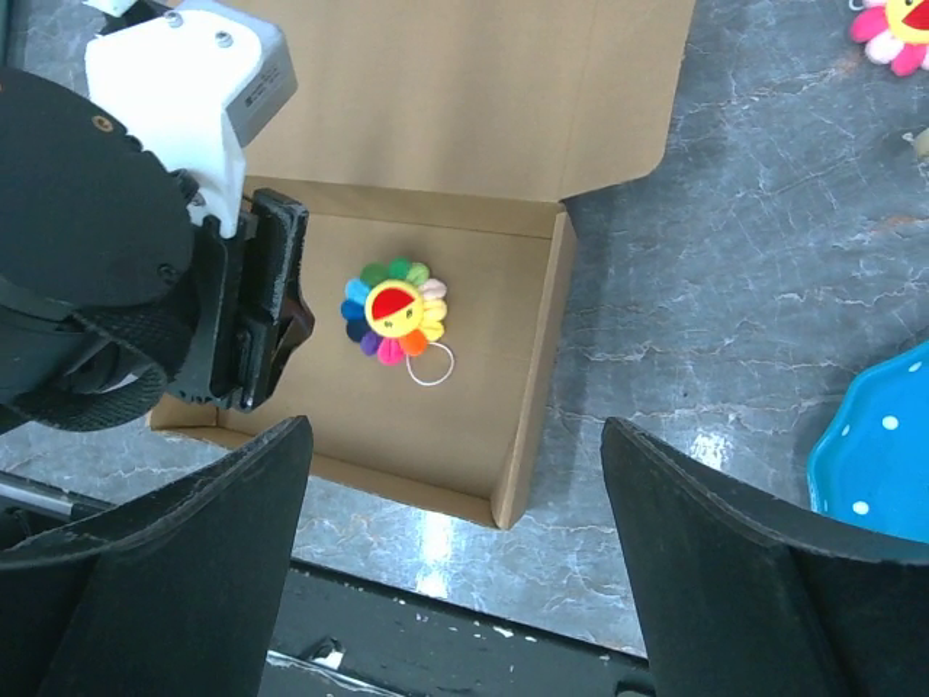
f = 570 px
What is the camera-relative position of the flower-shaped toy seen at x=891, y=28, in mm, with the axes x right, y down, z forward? (238, -178, 312)
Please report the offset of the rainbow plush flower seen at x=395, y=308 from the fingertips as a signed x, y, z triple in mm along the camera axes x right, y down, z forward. (-42, -48, 228)
